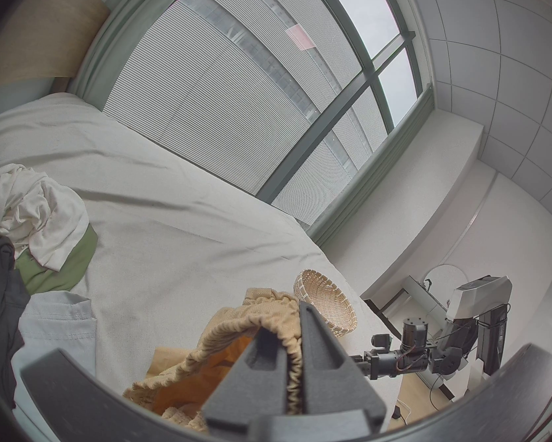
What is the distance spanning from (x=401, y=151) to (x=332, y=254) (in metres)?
1.618

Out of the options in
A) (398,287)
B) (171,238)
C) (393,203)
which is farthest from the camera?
(398,287)

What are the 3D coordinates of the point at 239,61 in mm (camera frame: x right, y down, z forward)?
(-260, -1021, 830)

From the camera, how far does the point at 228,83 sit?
901 mm

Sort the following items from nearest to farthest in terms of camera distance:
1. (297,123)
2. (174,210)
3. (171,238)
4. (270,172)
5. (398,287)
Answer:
(171,238) → (174,210) → (297,123) → (270,172) → (398,287)

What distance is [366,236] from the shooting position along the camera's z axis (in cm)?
184.5

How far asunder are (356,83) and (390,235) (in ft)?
5.297

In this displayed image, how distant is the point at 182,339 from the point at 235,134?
123.3 cm

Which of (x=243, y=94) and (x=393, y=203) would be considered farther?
(x=393, y=203)

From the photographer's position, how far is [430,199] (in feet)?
4.773

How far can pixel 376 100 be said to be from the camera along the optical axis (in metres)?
1.330

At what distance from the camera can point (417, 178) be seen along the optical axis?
1.600 meters

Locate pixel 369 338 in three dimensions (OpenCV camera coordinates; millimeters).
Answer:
(405, 535, 605)

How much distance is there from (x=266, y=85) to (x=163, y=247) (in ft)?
3.994

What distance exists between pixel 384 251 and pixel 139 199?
206.7cm

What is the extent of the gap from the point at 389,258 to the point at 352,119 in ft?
4.926

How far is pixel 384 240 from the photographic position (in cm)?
170.0

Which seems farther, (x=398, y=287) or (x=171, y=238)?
(x=398, y=287)

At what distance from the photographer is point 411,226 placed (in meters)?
1.541

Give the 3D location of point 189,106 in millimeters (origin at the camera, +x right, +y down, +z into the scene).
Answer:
(-557, -714, 887)

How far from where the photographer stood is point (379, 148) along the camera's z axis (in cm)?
164.5

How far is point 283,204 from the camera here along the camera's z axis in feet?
5.316

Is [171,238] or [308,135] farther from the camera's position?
[308,135]
